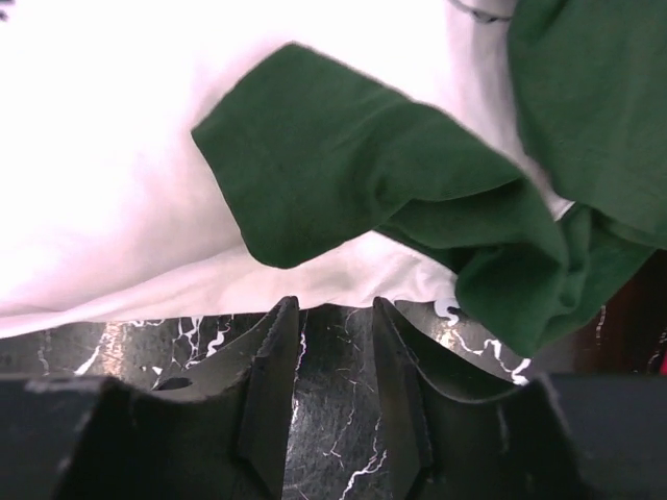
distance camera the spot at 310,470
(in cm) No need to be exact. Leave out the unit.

21

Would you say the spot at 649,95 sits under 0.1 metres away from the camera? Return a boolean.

False

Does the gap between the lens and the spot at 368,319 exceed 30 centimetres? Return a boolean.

False

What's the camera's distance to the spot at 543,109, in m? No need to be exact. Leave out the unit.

0.18

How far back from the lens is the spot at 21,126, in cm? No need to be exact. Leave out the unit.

18

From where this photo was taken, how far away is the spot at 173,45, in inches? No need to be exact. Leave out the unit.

7

